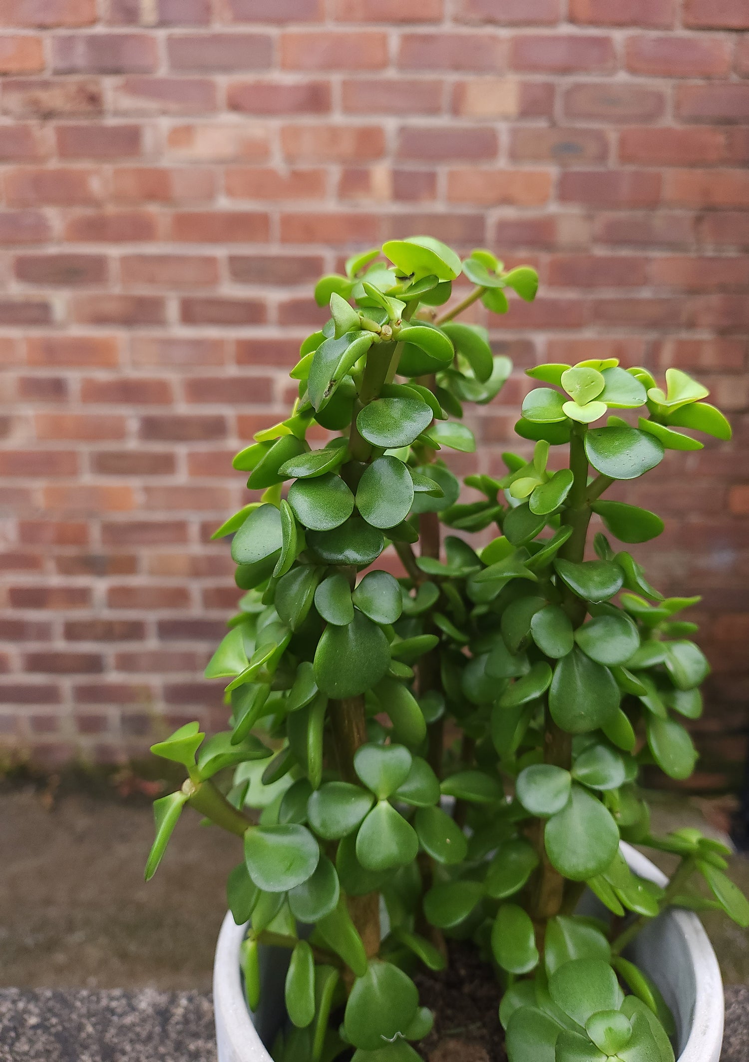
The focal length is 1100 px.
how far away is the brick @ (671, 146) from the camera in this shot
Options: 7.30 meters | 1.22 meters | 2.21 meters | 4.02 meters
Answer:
2.21 meters
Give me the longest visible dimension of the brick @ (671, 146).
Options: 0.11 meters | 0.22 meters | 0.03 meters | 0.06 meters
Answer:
0.22 meters
